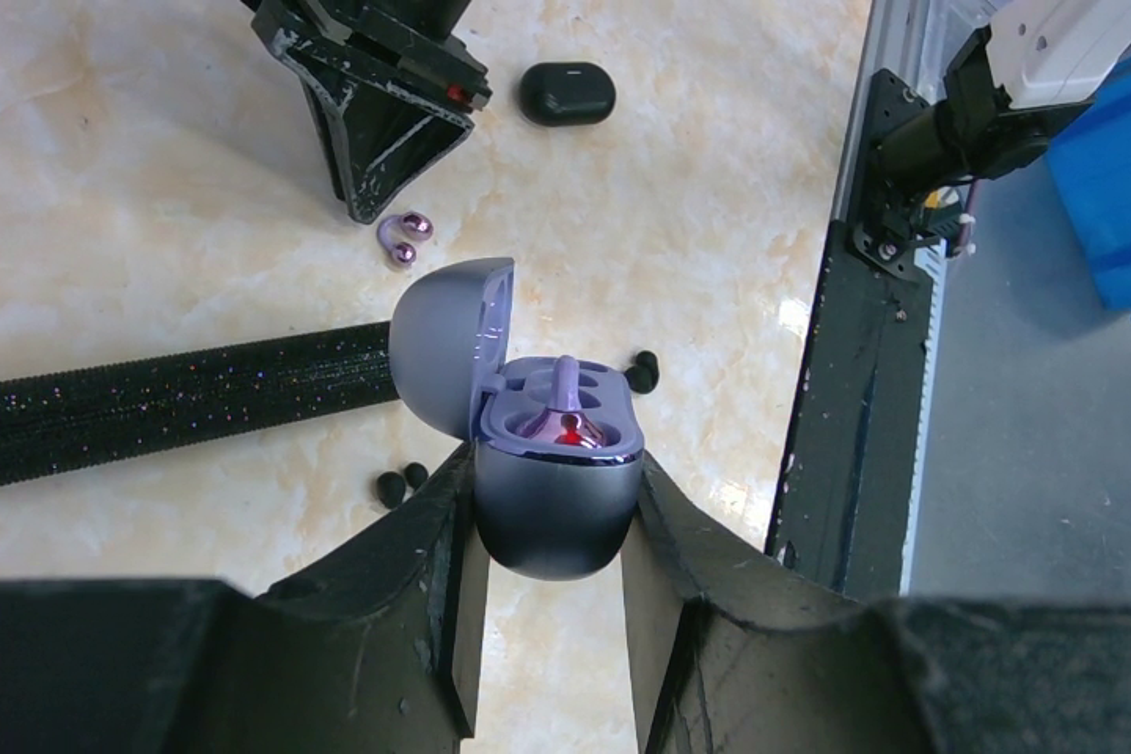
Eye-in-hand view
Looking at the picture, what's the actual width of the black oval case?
4 centimeters
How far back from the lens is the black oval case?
41 centimeters
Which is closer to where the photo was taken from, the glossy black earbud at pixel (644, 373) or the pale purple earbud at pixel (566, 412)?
the pale purple earbud
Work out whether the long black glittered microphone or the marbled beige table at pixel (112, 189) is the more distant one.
the marbled beige table
